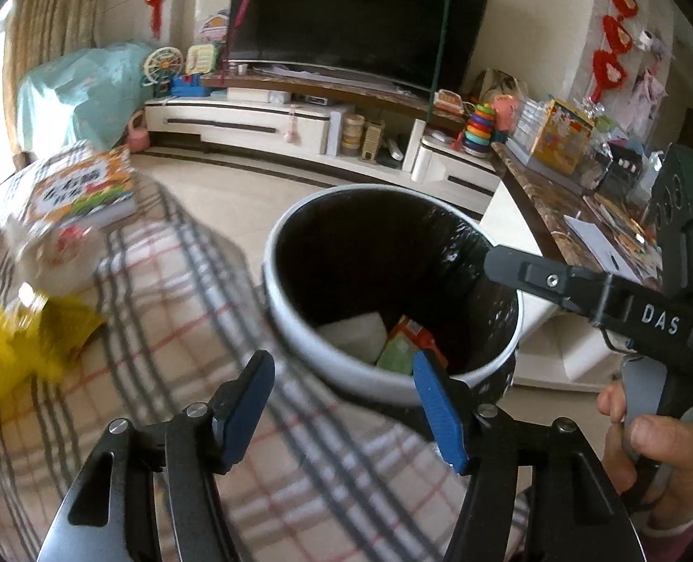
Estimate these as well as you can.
(1) Guess how far the spot at [428, 511] is from the lens. (Unit: cm) Leave out the unit.
Solution: 11.3
(2) From the camera, how far is the spot at [234, 158] in cm? Leave out the unit.
Solution: 132.4
(3) Need depth of the spot at [179, 235] from the camera. (Unit: cm) Leave out the unit.
Solution: 20.6
(4) Please report the distance between the lens and the spot at [128, 139]. (Unit: cm) Leave out the unit.
Solution: 119.1
